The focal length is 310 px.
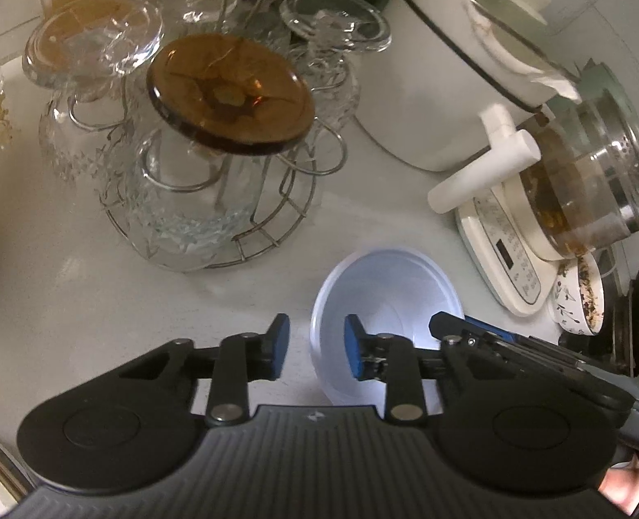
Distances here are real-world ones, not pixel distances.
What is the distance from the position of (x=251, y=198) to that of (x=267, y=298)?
0.282 ft

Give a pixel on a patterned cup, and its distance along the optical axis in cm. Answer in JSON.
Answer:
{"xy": [580, 300], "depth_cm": 26.7}

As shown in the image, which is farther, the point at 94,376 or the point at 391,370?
the point at 94,376

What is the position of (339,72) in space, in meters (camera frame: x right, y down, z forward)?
(0.011, -0.108, 0.155)

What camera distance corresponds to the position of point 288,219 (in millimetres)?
223

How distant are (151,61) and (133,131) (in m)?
0.033

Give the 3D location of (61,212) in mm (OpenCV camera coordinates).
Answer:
(-184, -32, 160)

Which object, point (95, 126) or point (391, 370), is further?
point (95, 126)

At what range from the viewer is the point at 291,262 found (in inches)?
8.57

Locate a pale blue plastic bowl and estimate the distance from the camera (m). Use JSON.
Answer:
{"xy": [394, 288], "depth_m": 0.210}

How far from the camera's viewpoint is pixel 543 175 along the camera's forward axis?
239 millimetres

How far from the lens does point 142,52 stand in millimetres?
76

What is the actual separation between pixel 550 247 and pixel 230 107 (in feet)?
1.092

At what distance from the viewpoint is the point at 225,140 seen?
2.99 inches

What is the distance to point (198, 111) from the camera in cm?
7.5

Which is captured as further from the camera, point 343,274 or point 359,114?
point 359,114

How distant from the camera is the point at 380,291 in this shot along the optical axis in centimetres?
20.9

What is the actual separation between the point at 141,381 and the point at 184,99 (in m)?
0.077

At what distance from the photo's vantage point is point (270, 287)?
0.207 meters
